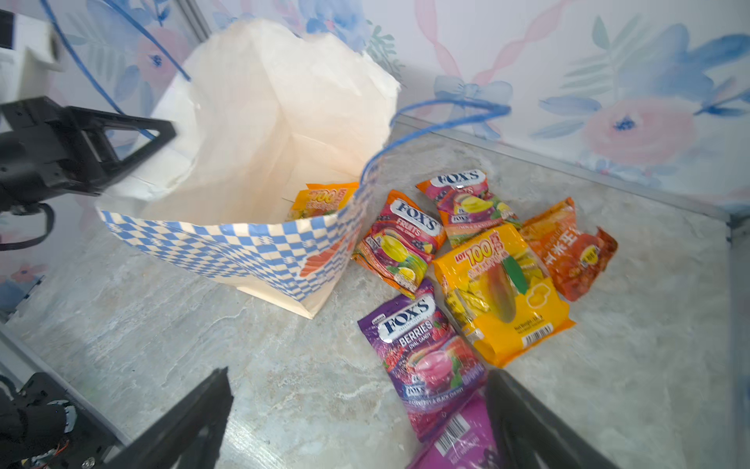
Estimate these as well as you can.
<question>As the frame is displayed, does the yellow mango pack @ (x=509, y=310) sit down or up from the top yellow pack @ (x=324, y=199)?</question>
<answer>Down.</answer>
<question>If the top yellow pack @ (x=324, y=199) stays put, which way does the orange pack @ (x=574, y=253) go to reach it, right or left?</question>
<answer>Left.</answer>
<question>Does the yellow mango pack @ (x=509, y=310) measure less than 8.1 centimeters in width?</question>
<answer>No.</answer>
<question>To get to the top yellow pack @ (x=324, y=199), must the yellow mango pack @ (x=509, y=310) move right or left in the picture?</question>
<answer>Left.</answer>
